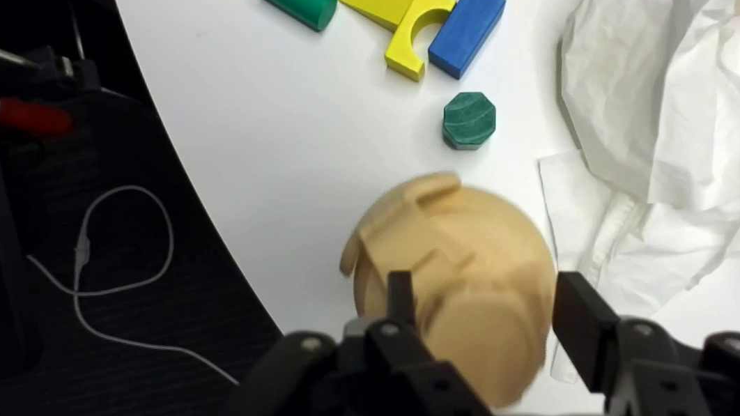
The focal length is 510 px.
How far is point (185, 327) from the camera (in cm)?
133.2
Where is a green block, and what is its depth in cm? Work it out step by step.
Pixel: (470, 110)
Edges: (469, 92), (469, 149)
Size in pixels = 149 - 92 = 57 px
Physical size ≈ 4.2 cm
Distance = focal length × physical size / size in pixels = 510 × 4.2 / 57 = 37.6 cm
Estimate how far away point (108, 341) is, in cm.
135.5
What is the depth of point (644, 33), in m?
0.356
